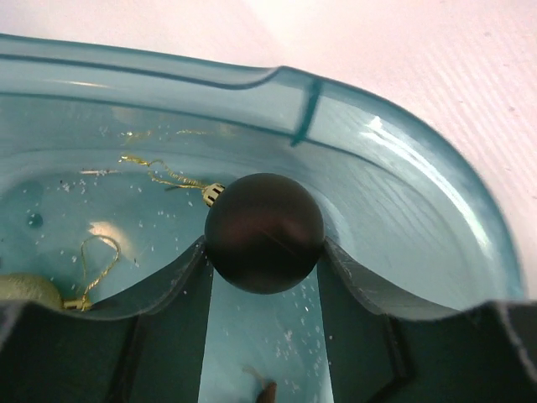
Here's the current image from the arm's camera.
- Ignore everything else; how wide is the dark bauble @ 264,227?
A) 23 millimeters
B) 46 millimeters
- B
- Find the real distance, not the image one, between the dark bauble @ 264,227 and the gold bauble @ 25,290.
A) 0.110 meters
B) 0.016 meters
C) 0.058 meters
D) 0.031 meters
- A
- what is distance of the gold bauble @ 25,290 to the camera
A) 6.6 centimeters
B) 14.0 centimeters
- B
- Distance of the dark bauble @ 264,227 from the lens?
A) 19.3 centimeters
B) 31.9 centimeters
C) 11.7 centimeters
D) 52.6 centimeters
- C
